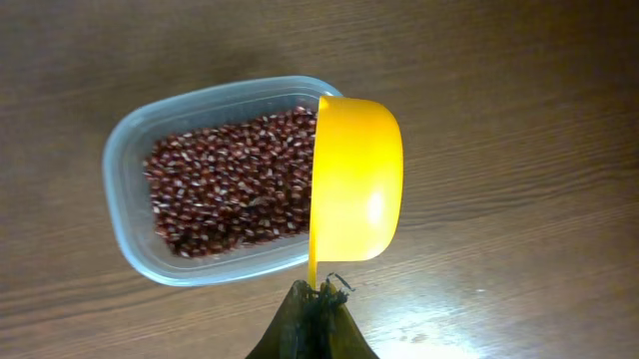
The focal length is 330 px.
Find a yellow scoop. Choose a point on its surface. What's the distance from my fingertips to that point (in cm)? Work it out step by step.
Where the fingertips would meet: at (316, 298), depth ≈ 9.5 cm
Yellow scoop: at (357, 160), depth ≈ 10.3 cm
Forward = object depth - fingertip depth = 10.3 - 9.5 = 0.8 cm
Right of the fingertips ≈ 1.3 cm
Down from the fingertips ≈ -4.1 cm
Straight-line distance = √(forward² + right² + down²) = √(0.8² + 1.3² + (-4.1)²) = 4.4 cm
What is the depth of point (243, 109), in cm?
22.1
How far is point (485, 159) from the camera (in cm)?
29.9
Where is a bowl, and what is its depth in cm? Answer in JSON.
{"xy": [221, 105], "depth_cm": 21.0}
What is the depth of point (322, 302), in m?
0.077
